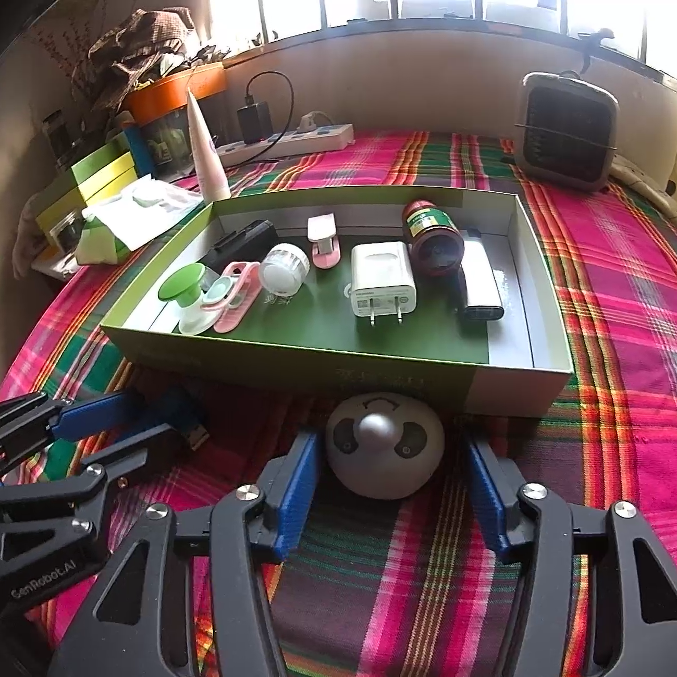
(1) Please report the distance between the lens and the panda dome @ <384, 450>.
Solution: about 4.2 in
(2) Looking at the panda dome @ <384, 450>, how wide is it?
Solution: about 1.7 in
